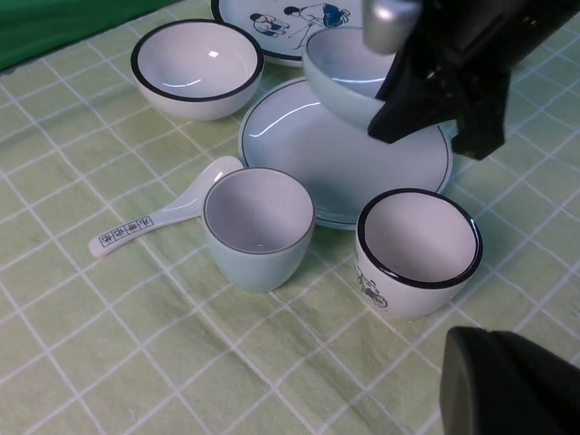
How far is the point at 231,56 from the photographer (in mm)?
502

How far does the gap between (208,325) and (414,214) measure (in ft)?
0.527

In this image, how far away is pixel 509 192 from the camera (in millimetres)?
470

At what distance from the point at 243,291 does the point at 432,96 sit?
187mm

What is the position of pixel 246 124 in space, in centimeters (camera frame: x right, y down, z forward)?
(-3.8, -8.1, 47.5)

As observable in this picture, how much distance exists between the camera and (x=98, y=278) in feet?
1.294

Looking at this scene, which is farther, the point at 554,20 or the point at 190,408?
the point at 190,408

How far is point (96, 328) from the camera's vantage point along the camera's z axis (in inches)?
14.64

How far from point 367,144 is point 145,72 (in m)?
0.202

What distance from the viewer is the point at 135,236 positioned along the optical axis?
1.353ft

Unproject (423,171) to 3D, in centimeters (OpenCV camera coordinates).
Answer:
(11.2, -3.8, 46.1)

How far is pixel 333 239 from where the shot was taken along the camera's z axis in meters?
0.428

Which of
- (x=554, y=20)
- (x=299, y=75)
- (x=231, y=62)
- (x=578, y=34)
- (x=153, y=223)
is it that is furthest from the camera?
(x=578, y=34)

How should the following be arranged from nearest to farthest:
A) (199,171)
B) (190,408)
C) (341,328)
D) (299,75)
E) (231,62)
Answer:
(190,408), (341,328), (199,171), (231,62), (299,75)

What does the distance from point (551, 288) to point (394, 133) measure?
16.7 cm

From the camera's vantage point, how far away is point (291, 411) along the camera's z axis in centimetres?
34.5

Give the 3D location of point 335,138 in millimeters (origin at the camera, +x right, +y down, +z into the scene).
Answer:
(40, -71, 490)

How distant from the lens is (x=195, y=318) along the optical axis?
1.247 feet

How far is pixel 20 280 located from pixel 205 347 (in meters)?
0.145

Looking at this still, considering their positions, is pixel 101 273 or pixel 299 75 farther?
pixel 299 75

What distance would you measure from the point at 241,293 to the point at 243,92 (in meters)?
0.171

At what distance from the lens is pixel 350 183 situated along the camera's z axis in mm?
459
